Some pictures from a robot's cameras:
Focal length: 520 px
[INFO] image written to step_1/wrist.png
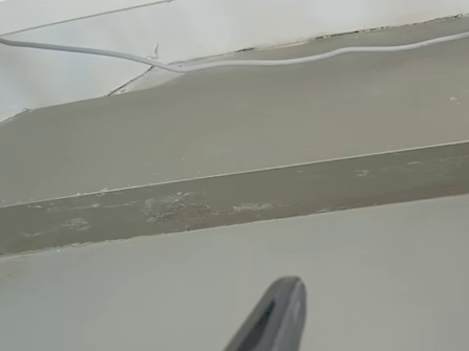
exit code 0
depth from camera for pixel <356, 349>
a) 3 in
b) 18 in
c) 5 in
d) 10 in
b
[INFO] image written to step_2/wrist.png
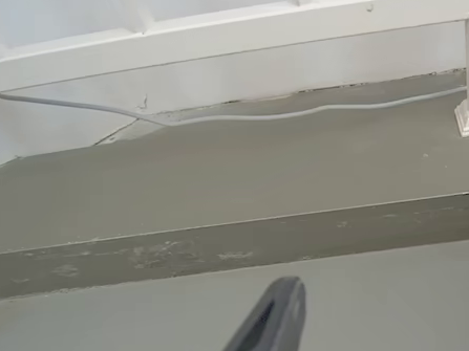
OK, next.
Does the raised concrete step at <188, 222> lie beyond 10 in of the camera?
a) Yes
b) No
a
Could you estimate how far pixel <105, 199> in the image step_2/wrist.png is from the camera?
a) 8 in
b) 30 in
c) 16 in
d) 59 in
b
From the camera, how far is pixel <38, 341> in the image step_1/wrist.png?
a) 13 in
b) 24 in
b
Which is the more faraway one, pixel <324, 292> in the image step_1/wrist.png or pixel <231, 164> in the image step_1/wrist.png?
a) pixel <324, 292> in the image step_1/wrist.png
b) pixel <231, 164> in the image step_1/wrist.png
b
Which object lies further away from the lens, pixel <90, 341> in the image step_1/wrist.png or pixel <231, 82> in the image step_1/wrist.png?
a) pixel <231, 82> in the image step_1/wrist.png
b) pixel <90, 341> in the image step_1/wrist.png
a
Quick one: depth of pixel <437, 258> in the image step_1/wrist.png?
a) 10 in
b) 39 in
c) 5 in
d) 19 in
d
